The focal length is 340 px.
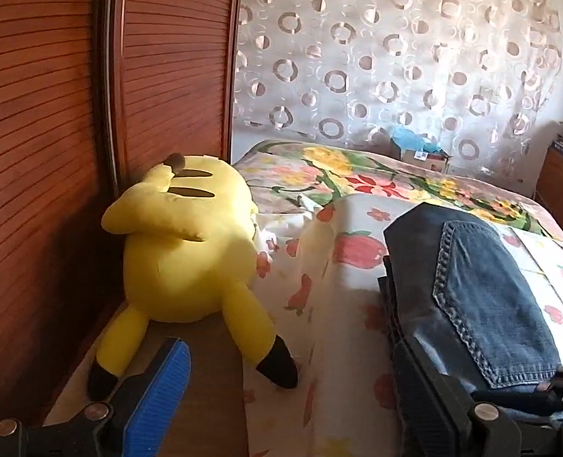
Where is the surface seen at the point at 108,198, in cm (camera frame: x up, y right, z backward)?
(7.1, -37.0, -67.0)

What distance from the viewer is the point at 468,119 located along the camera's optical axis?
6.204 feet

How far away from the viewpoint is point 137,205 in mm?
470

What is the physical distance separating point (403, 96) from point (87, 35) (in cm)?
188.3

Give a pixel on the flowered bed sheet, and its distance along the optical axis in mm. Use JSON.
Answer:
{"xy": [344, 286], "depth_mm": 329}

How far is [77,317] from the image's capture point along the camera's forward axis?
594 mm

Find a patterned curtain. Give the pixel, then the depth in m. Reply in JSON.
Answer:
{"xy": [382, 42], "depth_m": 1.782}

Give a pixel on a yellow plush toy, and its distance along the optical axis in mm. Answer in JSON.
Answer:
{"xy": [189, 263], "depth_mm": 465}

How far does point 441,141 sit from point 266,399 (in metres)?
2.07

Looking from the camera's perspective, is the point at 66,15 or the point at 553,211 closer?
the point at 66,15

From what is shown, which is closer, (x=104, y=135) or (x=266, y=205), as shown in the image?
(x=104, y=135)

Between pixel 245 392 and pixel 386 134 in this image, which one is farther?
pixel 386 134

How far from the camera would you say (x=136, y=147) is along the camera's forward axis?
69.1 cm

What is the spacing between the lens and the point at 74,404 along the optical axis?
374 mm

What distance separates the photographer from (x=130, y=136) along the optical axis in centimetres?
65.6

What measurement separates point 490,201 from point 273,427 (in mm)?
1360

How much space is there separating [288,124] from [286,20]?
0.69 m

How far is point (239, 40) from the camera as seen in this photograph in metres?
1.92

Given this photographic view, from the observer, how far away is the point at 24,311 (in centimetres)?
44.1

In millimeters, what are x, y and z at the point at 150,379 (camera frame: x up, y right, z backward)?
(-43, -38, -87)
